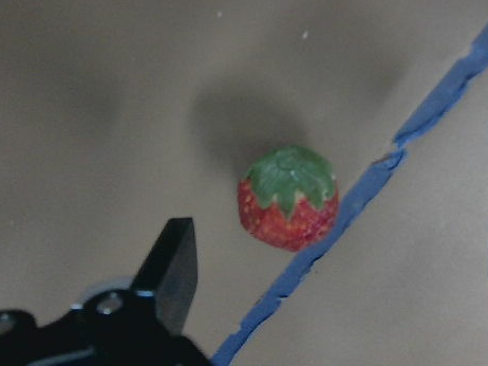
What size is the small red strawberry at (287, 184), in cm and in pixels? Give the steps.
Actual span ≈ 3.1 cm
Edges: (287, 146), (287, 249)
Span in the image = 249 − 146 = 103 px
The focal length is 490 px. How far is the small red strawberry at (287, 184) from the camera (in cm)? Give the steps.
Distance from the camera = focal length × actual span / span in the image = 490 × 3.1 / 103 = 14.7 cm
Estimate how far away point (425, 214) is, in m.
0.19
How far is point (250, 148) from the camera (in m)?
0.17
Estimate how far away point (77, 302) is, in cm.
19.5
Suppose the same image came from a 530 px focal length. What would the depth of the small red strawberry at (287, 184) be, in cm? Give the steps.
Distance from the camera = focal length × actual span / span in the image = 530 × 3.1 / 103 = 16.0 cm
